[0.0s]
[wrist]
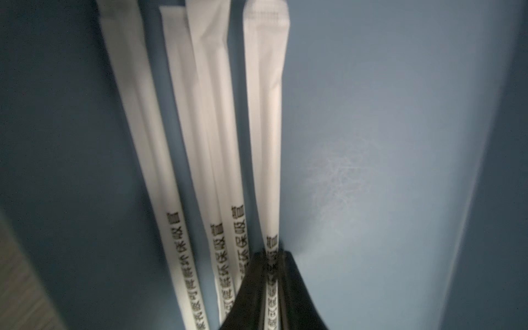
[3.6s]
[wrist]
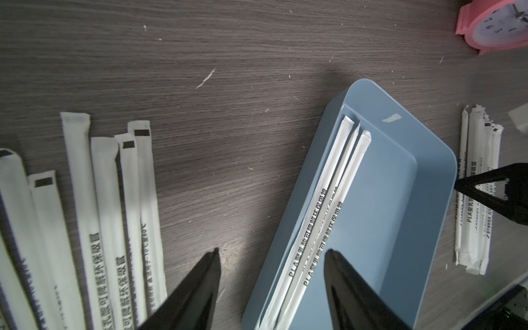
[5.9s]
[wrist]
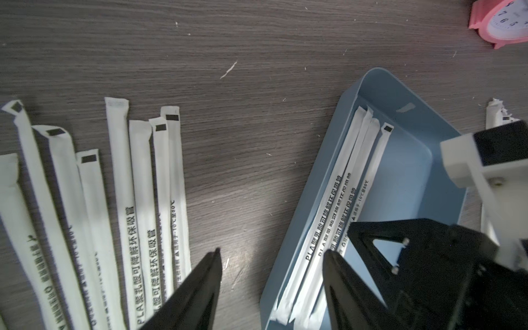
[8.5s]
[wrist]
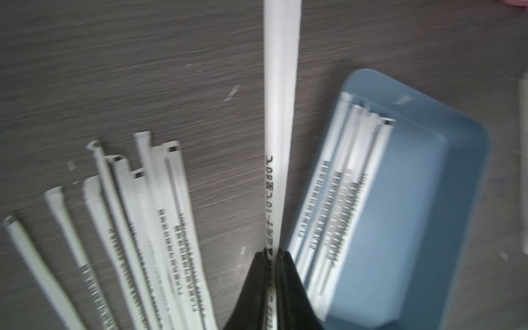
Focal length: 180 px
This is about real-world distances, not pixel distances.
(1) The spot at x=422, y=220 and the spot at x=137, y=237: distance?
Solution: 0.341 metres
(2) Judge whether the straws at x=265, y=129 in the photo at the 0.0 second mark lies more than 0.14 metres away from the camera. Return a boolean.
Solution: False
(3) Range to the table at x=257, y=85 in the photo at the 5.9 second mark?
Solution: 0.185 metres
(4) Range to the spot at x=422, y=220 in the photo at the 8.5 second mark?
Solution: 0.237 metres
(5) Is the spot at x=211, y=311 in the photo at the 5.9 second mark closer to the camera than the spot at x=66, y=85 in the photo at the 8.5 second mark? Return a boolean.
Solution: True
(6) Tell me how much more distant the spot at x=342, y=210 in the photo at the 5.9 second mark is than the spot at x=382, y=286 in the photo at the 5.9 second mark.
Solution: 0.072 metres
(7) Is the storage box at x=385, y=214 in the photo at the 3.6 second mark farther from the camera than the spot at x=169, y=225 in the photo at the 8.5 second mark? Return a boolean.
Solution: True
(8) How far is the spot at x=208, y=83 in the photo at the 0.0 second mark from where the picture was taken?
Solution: 0.068 metres
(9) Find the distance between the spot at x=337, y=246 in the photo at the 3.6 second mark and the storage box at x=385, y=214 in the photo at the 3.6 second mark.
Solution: 0.081 metres
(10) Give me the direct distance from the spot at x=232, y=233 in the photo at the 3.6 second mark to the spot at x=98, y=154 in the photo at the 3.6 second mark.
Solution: 0.120 metres
